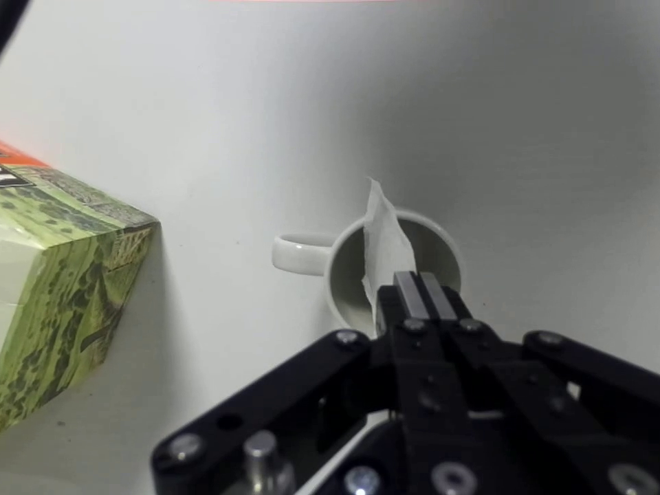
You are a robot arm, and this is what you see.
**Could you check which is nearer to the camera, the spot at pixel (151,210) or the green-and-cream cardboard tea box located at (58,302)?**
the green-and-cream cardboard tea box located at (58,302)

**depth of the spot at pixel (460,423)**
3.5 in

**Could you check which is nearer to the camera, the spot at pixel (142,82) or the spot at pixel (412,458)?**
the spot at pixel (412,458)

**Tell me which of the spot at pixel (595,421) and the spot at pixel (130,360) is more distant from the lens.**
the spot at pixel (130,360)

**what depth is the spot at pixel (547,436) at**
3.4 in

